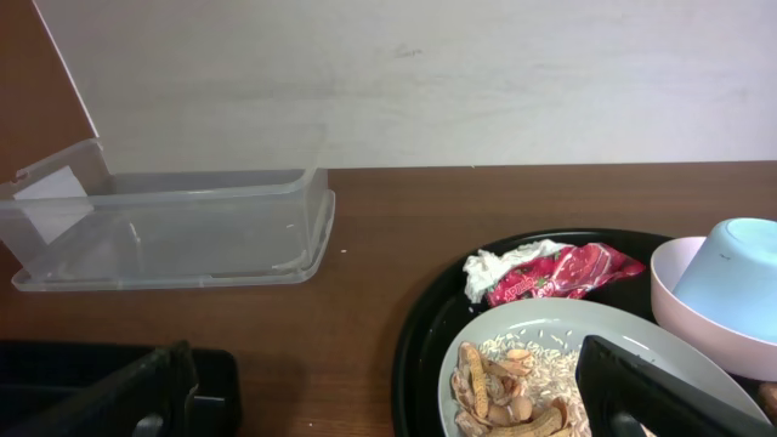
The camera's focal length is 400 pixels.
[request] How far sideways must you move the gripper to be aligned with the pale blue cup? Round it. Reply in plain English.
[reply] It's 0.23 meters to the right.
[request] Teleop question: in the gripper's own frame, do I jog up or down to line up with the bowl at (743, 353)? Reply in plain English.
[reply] It's down.
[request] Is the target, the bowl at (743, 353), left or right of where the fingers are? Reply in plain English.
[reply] My answer: right.
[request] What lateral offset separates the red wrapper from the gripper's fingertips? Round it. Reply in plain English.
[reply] My estimate is 0.15 meters to the right.
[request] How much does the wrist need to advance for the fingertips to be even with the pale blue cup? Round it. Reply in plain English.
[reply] That'd be 0.15 meters.
